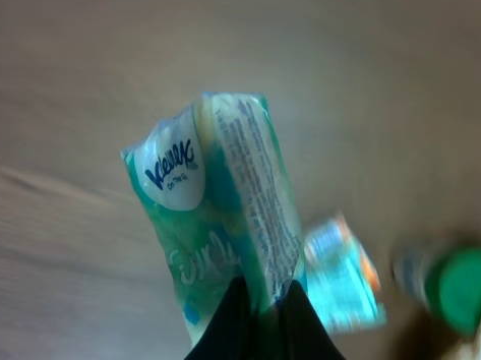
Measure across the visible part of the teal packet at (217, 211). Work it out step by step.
Real size: about 4.2 cm
Edge pixels: (158, 235), (289, 184)
Apparent size = sqrt((289 - 158)^2 + (235 - 184)^2) = 141 px
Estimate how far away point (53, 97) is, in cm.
30.3
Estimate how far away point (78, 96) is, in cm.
30.6
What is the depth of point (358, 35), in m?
0.347
